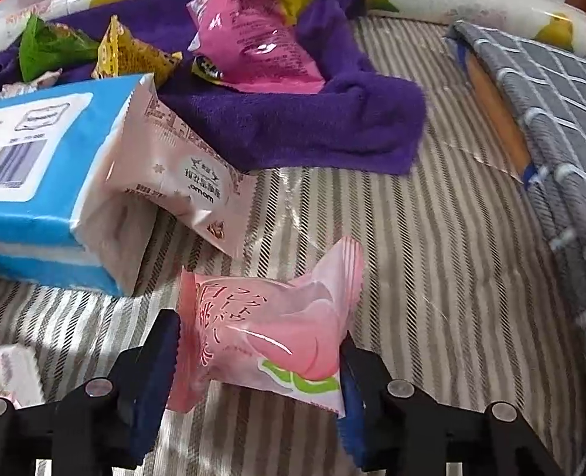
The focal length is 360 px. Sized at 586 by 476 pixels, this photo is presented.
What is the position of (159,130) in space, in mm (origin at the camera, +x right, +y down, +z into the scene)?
(-52, -43, 131)

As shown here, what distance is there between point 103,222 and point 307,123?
0.342 feet

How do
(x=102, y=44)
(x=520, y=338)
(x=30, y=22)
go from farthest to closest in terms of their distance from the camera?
(x=30, y=22) > (x=102, y=44) > (x=520, y=338)

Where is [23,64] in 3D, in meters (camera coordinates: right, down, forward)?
(-0.240, -0.159, 0.231)

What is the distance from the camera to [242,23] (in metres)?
0.179

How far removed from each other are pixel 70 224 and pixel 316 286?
82 millimetres

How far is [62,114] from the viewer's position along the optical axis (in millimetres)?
123

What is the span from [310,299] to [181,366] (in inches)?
1.83

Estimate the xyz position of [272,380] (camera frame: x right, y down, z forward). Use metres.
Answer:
(-0.006, 0.044, 0.105)

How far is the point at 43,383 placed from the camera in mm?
116

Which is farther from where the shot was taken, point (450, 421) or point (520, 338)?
point (520, 338)

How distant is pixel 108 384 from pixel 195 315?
4.6 centimetres

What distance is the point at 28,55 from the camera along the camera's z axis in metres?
0.225

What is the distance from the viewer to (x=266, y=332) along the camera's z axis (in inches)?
4.13

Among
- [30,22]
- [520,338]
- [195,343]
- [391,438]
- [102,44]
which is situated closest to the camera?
[391,438]

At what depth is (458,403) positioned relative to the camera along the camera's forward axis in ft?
0.391

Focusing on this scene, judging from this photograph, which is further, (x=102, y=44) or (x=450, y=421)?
(x=102, y=44)

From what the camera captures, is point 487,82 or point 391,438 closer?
point 391,438

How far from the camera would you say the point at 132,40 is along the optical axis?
0.177 m

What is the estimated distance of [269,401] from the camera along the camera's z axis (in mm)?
120

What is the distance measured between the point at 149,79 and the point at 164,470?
161 millimetres

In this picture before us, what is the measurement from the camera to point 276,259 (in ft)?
0.510
